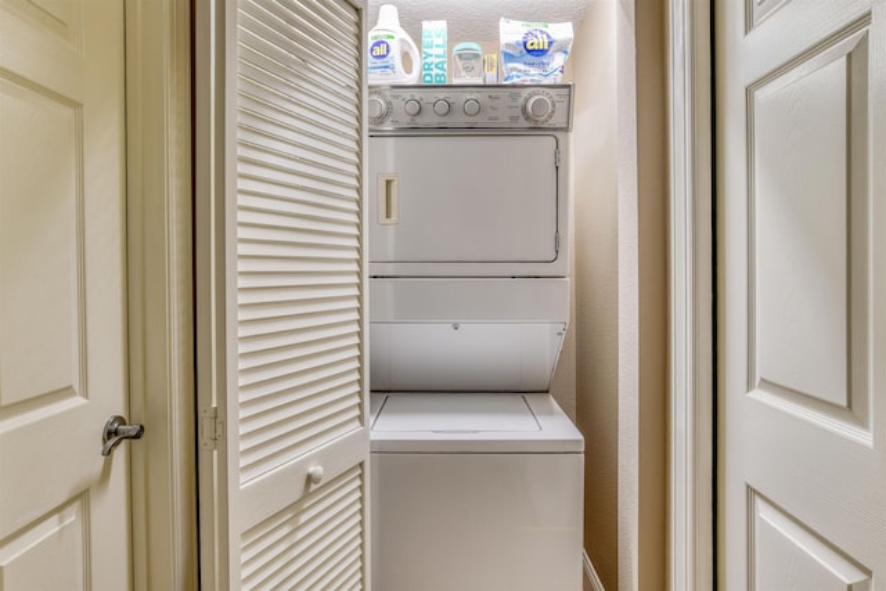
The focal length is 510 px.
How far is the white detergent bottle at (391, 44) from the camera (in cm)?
203.1
